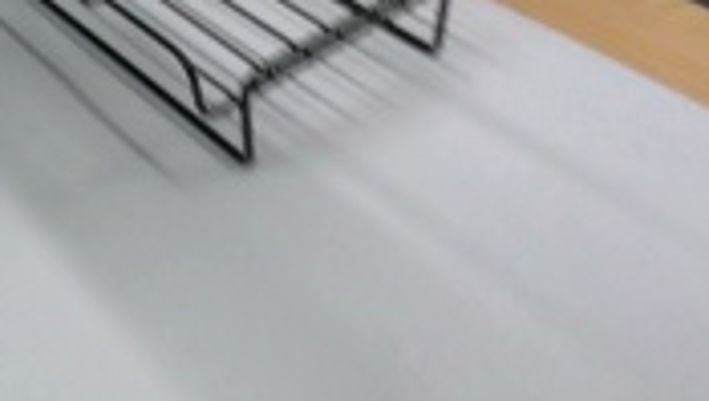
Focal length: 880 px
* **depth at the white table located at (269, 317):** 28.7 centimetres
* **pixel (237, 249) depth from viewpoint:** 30.7 centimetres
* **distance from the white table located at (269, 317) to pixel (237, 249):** 3.2 centimetres
